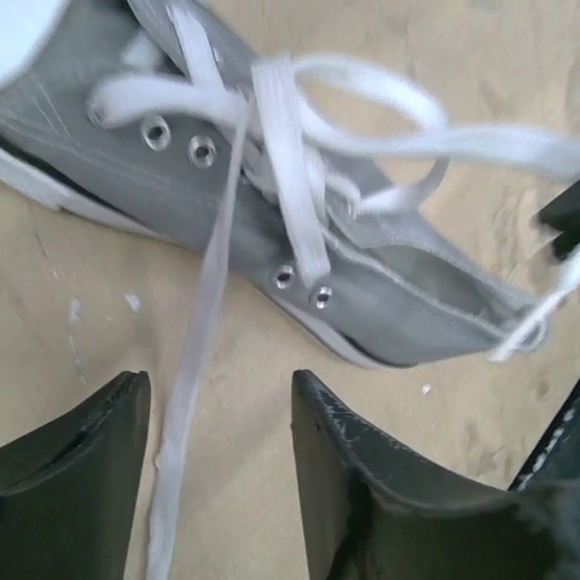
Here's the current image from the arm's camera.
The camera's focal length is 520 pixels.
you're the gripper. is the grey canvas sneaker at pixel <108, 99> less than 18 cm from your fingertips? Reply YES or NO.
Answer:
YES
